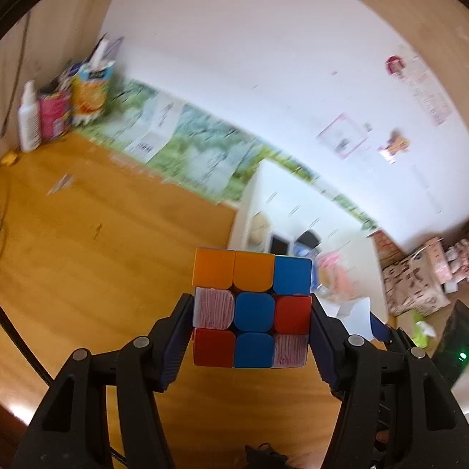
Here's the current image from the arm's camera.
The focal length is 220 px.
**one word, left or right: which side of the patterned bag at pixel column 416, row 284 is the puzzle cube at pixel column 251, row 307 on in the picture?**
Left

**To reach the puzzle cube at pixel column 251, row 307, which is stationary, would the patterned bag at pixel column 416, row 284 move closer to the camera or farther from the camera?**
Closer

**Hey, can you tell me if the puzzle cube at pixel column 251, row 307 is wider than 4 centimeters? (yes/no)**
No

